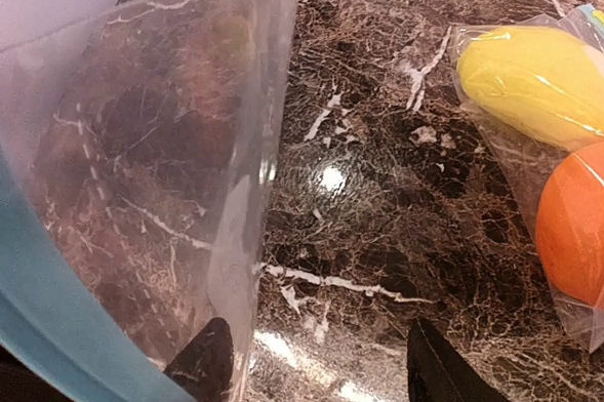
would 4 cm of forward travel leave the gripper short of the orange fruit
no
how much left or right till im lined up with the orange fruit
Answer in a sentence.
The lateral shift required before the jaws line up with the orange fruit is 10.3 cm to the right.
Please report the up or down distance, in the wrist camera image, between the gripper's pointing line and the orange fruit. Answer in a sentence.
The up/down offset of the orange fruit from the tool axis, in the gripper frame, is 2.2 cm up.
